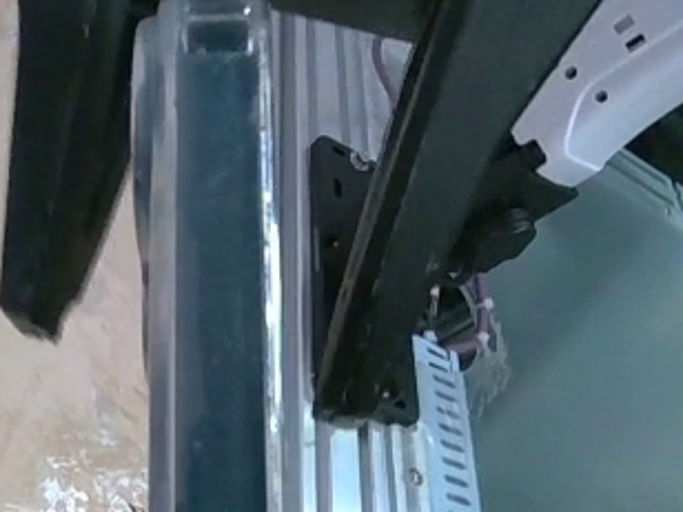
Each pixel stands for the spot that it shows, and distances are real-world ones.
What distance separates point (355, 49) from point (311, 482)? Roughly is fine.
=> It's about 385 millimetres.
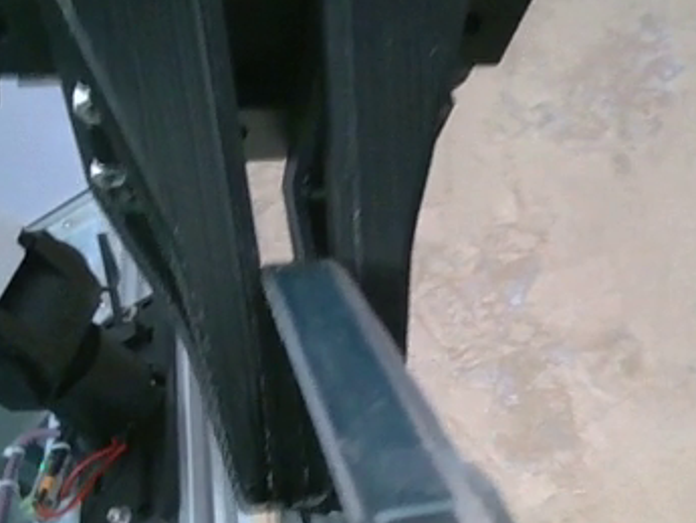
What distance separates point (610, 206) from point (600, 243)? Roughly is fine.
=> It's about 26 millimetres.
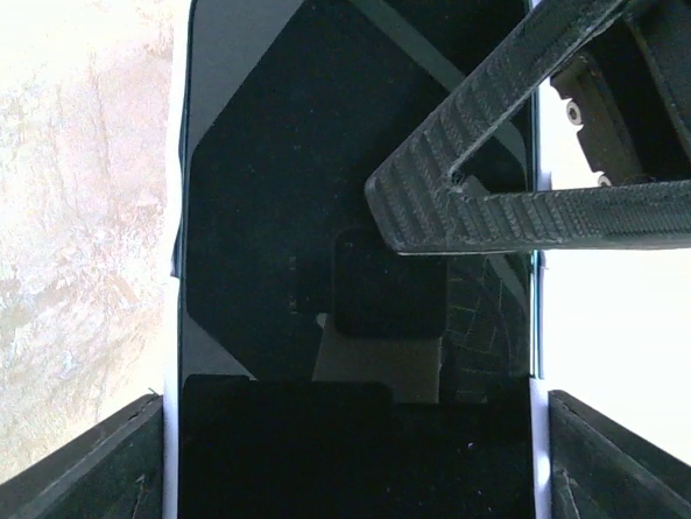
What distance separates point (93, 297) from point (600, 499)? Roughly is fine.
=> It's about 242 millimetres.
